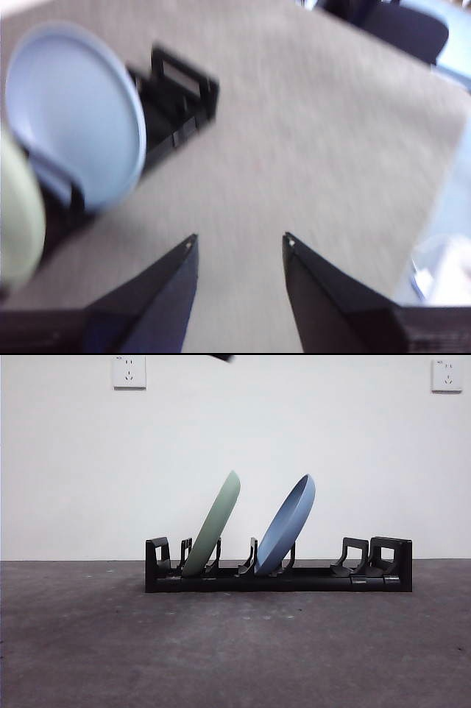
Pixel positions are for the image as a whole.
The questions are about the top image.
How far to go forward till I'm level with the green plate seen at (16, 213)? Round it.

Approximately 16 cm.

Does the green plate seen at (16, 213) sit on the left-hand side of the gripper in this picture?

Yep

